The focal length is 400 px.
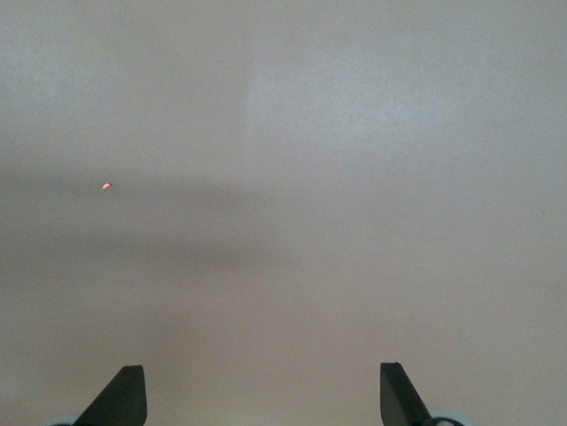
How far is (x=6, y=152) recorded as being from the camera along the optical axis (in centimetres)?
61.5

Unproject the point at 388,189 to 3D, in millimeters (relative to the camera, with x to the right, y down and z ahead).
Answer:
(161, -35, 610)

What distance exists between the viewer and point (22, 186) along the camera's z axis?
0.624m

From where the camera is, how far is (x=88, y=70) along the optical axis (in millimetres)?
589

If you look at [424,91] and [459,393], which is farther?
[459,393]

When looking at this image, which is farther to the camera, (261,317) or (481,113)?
(261,317)

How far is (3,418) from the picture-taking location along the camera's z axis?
2.308 feet

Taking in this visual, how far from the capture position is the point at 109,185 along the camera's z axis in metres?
0.620

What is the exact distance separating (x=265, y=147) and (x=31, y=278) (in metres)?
0.441

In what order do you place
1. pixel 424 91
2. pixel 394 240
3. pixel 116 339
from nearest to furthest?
pixel 424 91, pixel 394 240, pixel 116 339

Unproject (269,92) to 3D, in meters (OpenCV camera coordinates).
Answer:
(-0.021, -0.175, 0.588)

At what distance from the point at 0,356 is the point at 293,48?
27.64 inches

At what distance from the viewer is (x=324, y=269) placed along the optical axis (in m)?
0.636

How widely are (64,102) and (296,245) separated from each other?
40.9cm

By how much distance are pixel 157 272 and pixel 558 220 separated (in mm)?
638

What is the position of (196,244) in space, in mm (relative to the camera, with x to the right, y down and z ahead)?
(-137, 50, 635)

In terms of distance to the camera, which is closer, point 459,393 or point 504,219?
point 504,219

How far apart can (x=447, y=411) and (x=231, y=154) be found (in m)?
0.570

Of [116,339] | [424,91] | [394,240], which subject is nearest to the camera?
[424,91]

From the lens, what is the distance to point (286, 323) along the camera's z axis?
65.5 cm

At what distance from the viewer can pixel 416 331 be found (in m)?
0.652

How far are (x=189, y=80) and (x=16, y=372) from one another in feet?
1.905

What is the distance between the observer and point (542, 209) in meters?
0.608
